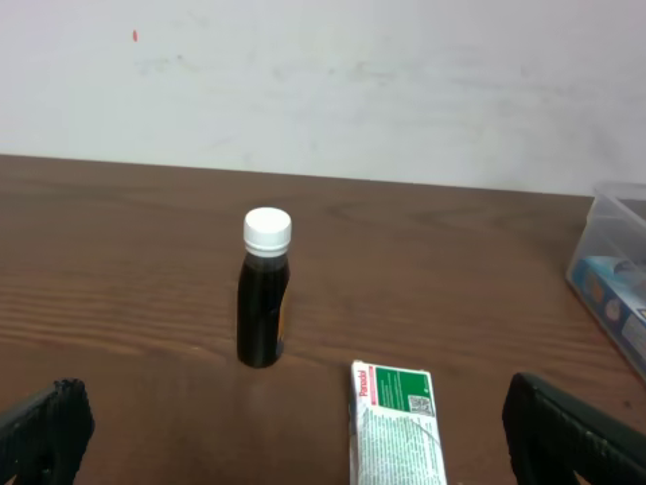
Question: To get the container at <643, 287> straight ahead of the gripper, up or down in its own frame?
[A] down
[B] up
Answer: A

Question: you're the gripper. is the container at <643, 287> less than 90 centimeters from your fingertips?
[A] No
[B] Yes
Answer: B

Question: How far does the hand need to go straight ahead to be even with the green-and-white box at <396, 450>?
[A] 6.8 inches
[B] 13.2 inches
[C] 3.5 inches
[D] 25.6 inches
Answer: C

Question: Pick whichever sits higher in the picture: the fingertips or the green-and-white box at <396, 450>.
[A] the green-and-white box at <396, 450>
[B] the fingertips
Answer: B

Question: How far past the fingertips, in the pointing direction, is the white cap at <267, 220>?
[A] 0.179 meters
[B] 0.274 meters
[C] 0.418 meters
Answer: A

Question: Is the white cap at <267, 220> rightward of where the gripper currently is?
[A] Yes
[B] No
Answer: B

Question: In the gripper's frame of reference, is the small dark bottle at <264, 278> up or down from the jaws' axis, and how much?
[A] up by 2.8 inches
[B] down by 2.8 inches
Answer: B

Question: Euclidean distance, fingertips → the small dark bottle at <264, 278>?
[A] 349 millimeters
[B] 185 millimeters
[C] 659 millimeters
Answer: B

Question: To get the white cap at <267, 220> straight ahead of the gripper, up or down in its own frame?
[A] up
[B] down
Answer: B

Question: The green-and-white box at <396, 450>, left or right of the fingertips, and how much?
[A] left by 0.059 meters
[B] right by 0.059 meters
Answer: B

